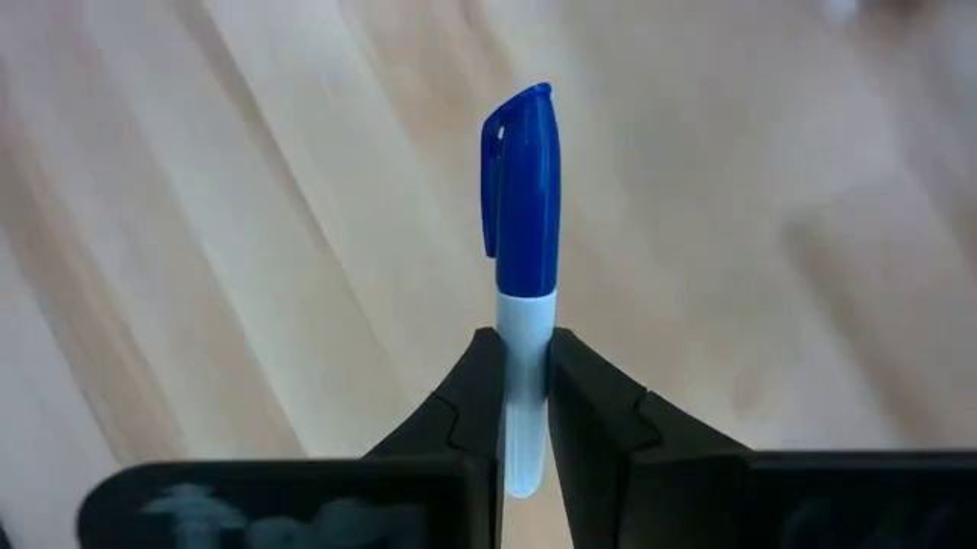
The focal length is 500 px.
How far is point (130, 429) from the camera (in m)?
0.20
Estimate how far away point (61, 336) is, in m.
0.20
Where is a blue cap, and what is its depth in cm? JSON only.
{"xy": [521, 139], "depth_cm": 8.8}
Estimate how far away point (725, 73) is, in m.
0.15
